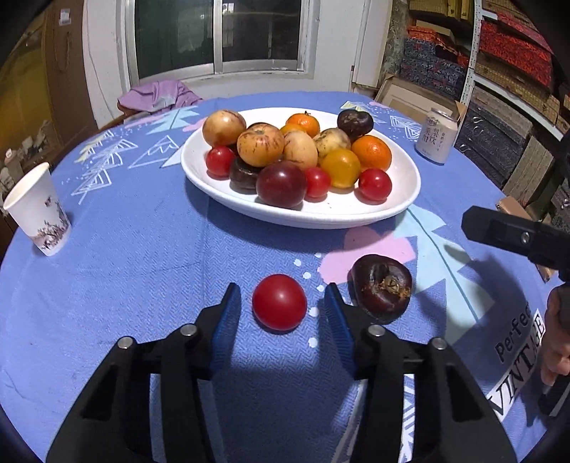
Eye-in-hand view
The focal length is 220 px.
The photo places point column 427, row 294 at a depth of 5.5 in.
Measured from the camera, point column 237, row 110 is 14.6 in away.
Straight-line distance, point column 215, row 142 to point column 316, row 394: 8.5 in.
Point column 215, row 142 sits 7.4 in from the camera.
In the depth comparison of point column 285, row 276 and point column 147, row 99, the closer one is point column 285, row 276.
From the look of it, point column 239, row 395 is 3.7 in from the camera.
